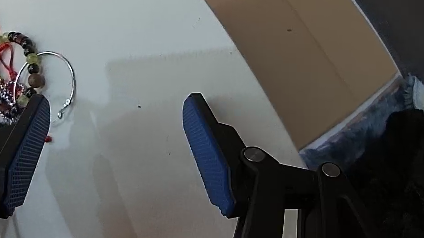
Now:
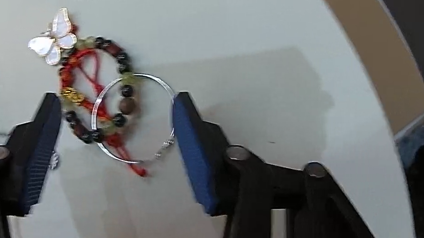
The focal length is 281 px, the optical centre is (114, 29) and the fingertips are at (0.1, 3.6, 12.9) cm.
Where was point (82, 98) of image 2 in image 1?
out of view
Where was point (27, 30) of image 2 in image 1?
out of view
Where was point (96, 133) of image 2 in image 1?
[14, 107]
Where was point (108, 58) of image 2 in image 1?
[18, 48]
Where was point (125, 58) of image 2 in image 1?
[27, 43]
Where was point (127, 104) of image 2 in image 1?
[35, 79]
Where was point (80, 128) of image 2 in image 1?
[4, 106]
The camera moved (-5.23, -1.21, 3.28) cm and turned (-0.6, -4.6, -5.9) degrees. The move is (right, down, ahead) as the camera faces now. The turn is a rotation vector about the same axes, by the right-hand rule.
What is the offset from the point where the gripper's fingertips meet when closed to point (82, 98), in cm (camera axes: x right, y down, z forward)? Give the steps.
In image 1: out of view, so can't triangulate
Depth ≈ 17.0 cm
Right of the camera = (x - centre x) * depth / focal length = (82 - 114) * 17.0 / 281 = -1.9 cm
Down from the camera = (y - centre y) * depth / focal length = (98 - 29) * 17.0 / 281 = 4.2 cm
From the fingertips = (right, down, depth) - fingertips = (-1.9, 4.2, 17.0) - (0.1, 3.6, 12.9) = (-2.0, 0.6, 4.1) cm
Between the fingers? no
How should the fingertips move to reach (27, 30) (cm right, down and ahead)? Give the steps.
In image 1: out of view, so can't triangulate
Depth ≈ 22.5 cm
Right of the camera ≈ -7.2 cm
Down from the camera ≈ 0.1 cm
From the fingertips = (right, down, depth) - fingertips = (-7.2, 0.1, 22.5) - (0.1, 3.6, 12.9) = (-7.3, -3.5, 9.6) cm
Between the fingers? no
